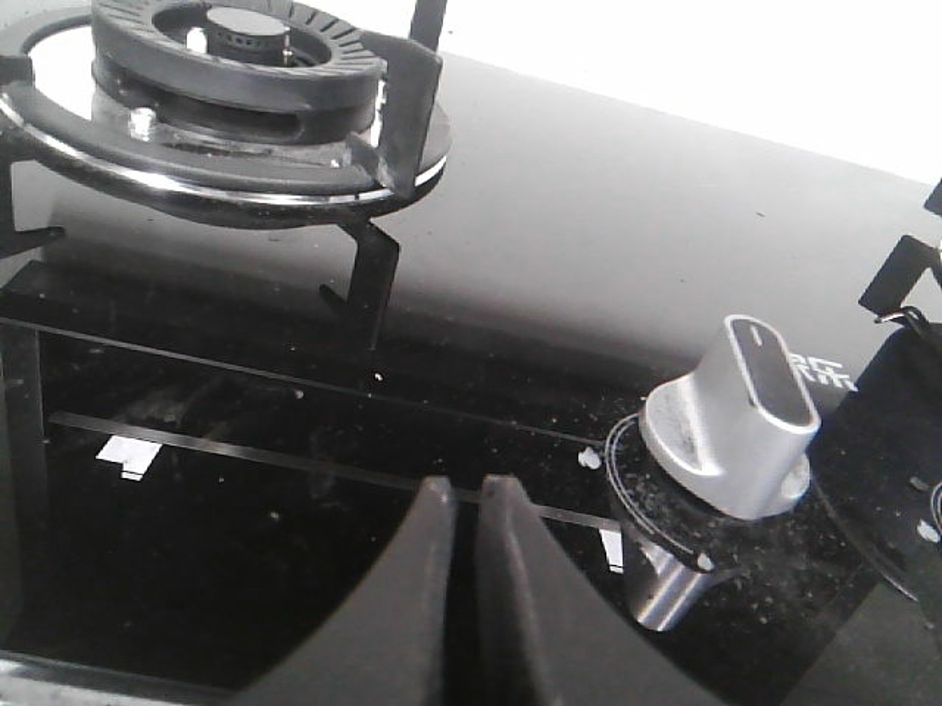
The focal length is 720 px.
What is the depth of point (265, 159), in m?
0.261
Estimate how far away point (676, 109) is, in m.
0.578
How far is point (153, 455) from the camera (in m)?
0.155
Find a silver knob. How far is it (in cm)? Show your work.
Location: (730, 427)
Edge pixels: (684, 488), (795, 374)
Span in the image = sqrt((795 - 684)^2 + (488 - 374)^2) = 159 px
Real span: about 3.7 cm
Depth = focal length * real span / span in the image = 720 * 3.7 / 159 = 16.8 cm
